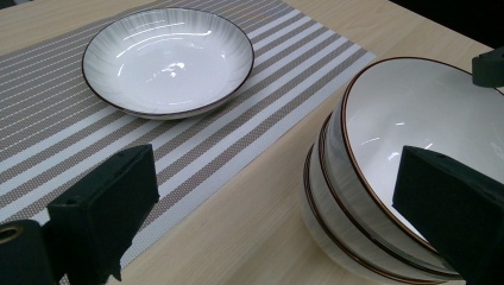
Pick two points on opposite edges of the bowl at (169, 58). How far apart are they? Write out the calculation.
Real size ~ 17.6 cm
Edge pixels: (82, 64), (252, 64)
Size in pixels = 252 - 82 = 170 px
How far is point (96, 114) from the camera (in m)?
0.266
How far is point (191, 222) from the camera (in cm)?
21.3
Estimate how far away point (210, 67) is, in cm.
31.2
